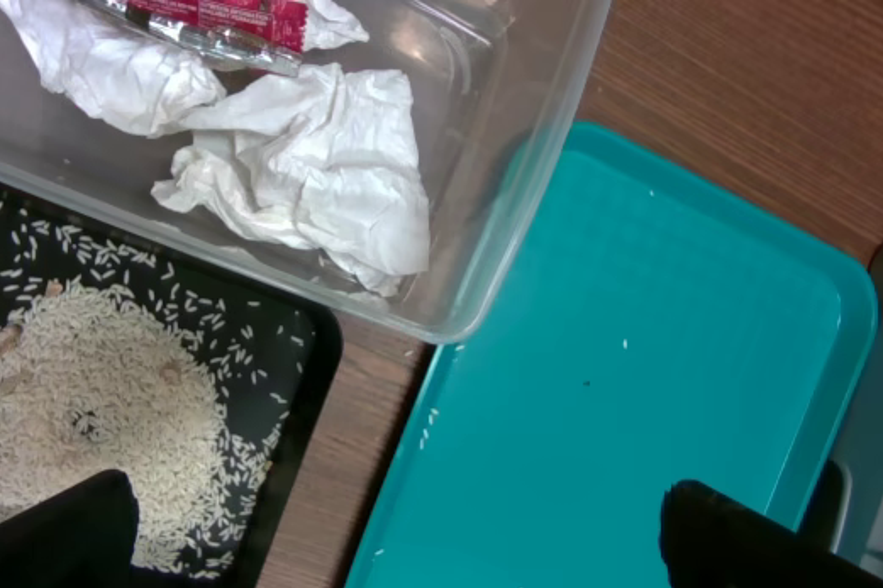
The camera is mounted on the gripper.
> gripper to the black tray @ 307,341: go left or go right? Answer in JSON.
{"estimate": "left"}
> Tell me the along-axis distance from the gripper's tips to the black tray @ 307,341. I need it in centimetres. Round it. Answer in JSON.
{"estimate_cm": 20}
